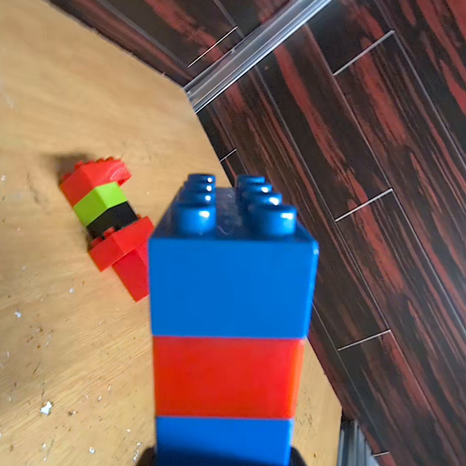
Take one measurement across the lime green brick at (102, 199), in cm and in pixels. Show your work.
Actual span ≈ 4.4 cm
Opposite edges: (77, 215), (120, 188)
Apparent span = √((120 − 77)² + (215 − 188)²) = 51 px
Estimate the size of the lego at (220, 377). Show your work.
Actual span ≈ 3.2 cm
Opposite edges: (154, 376), (299, 379)
Apparent span = √((299 − 154)² + (379 − 376)²) = 145 px
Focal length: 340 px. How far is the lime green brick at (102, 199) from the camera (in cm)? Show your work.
Distance from the camera = focal length × actual span / apparent span = 340 × 4.4 / 51 = 29.3 cm
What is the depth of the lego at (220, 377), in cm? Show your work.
Distance from the camera = focal length × actual span / apparent span = 340 × 3.2 / 145 = 7.5 cm
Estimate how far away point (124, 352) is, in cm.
28.1
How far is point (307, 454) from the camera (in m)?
0.487
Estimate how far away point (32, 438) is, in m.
0.194
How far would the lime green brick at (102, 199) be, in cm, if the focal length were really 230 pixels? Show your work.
Distance from the camera = focal length × actual span / apparent span = 230 × 4.4 / 51 = 19.8 cm
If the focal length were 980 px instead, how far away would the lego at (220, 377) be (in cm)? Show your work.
Distance from the camera = focal length × actual span / apparent span = 980 × 3.2 / 145 = 21.6 cm
